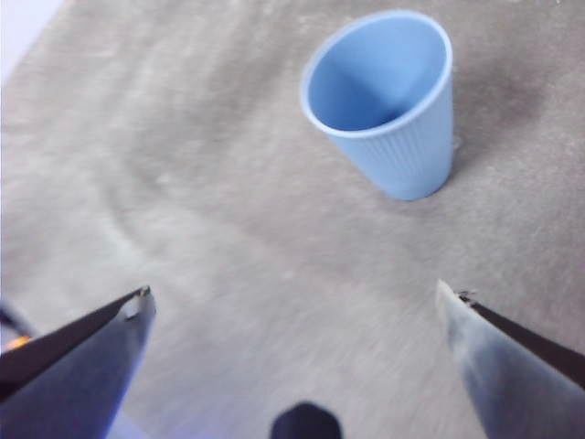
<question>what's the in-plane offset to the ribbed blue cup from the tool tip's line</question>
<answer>5.2 cm right; 5.4 cm up</answer>
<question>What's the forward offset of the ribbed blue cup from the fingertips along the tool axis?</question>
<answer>18.9 cm</answer>
